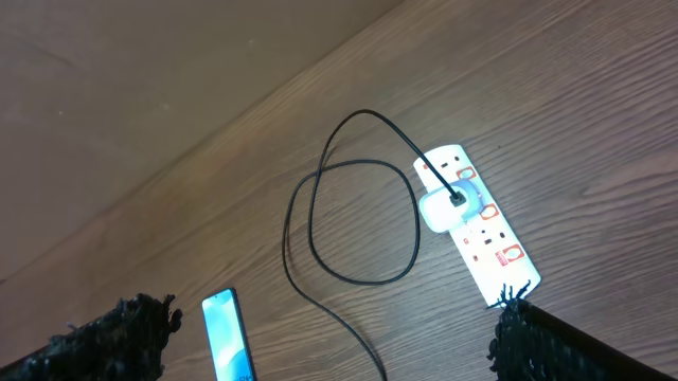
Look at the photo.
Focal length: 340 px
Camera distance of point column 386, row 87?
Around 0.539 m.
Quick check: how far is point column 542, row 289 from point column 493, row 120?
Around 0.221 m.
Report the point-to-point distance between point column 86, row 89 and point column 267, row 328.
Around 0.458 m.
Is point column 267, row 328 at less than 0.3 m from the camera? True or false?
False.
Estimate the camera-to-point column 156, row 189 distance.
Around 0.737 m.
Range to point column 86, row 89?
Around 0.507 m.
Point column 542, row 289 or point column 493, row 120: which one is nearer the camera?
Point column 542, row 289.
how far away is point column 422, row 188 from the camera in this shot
Around 0.483 m.
